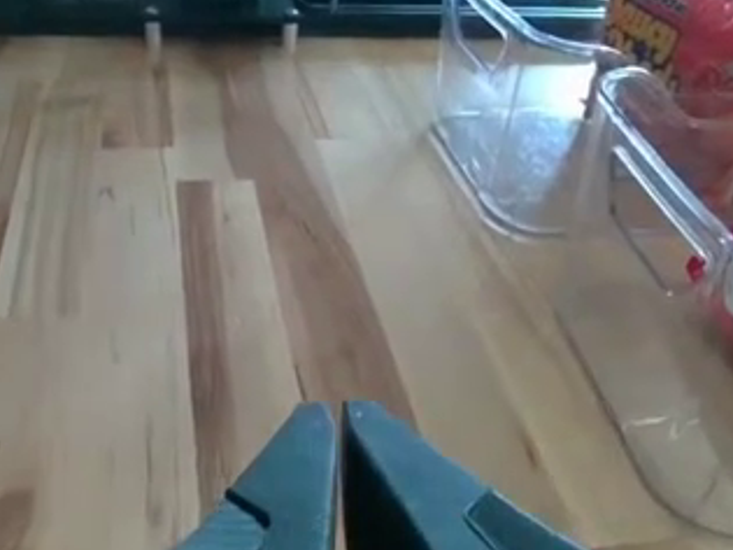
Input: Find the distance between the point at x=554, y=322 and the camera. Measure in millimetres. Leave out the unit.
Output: 368
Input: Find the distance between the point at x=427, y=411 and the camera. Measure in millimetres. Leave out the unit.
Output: 310
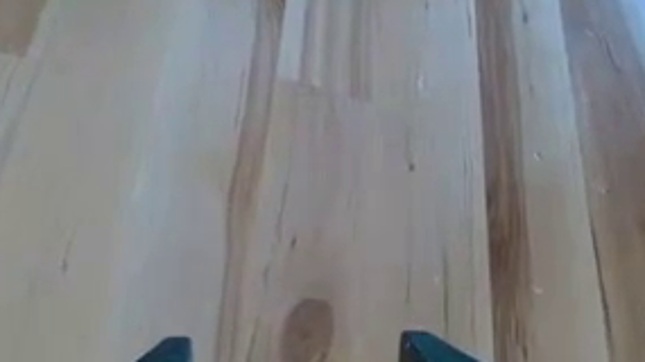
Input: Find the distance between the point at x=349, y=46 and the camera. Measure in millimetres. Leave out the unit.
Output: 319
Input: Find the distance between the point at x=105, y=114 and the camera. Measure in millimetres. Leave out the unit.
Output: 263
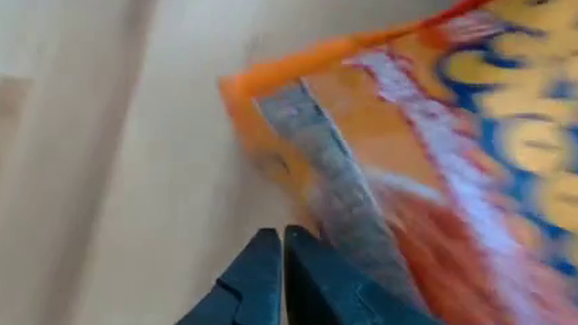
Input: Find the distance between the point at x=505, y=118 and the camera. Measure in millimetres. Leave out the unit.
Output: 114
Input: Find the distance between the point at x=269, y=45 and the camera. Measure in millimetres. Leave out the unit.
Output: 154
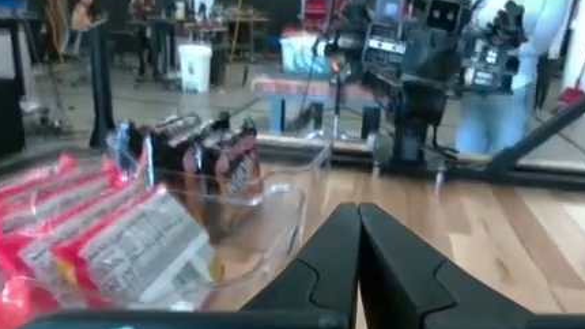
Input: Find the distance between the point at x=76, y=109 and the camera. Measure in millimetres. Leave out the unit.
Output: 4525
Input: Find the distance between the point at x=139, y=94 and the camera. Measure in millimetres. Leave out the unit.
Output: 5033
